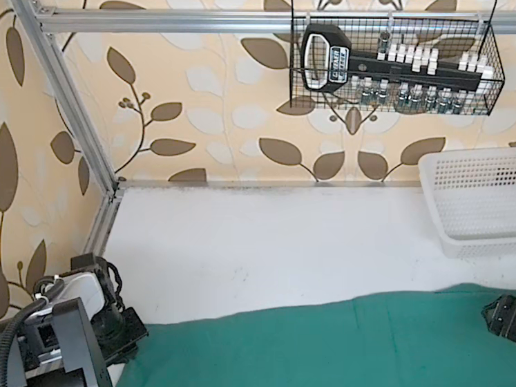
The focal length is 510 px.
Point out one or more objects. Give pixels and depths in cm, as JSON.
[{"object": "aluminium frame back bar", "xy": [52, 21], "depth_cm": 92.7}, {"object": "black handheld tool in basket", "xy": [329, 61], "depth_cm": 86.1}]
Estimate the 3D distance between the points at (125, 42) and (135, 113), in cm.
17.3
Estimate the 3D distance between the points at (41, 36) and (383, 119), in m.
0.692
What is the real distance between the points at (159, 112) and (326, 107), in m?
0.363
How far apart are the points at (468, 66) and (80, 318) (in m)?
0.686
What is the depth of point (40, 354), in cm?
54.0
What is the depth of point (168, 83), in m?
1.053
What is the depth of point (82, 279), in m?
0.684
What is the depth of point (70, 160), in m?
1.115
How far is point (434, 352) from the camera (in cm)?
94.7
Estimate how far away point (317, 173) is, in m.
1.242
